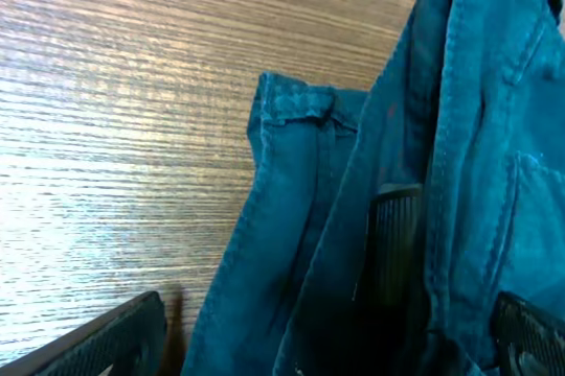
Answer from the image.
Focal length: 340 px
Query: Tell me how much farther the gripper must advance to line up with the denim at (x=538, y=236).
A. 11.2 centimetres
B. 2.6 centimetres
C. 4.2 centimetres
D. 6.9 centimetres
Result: D
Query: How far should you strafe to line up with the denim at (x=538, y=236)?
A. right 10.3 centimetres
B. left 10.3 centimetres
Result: A
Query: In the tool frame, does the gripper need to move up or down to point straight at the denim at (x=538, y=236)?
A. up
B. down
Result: B
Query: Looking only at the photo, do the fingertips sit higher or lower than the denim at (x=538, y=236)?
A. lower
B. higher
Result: A
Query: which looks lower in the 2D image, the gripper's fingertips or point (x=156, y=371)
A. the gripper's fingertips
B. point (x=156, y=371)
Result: B
